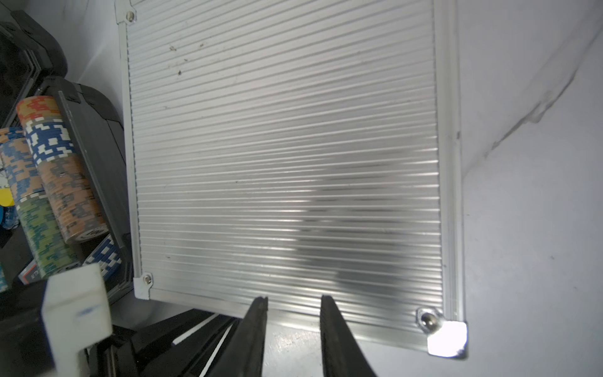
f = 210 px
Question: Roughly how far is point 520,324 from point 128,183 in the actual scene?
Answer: 0.279 m

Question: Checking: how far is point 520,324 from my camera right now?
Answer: 0.132 m

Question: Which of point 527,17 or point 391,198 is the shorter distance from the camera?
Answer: point 391,198

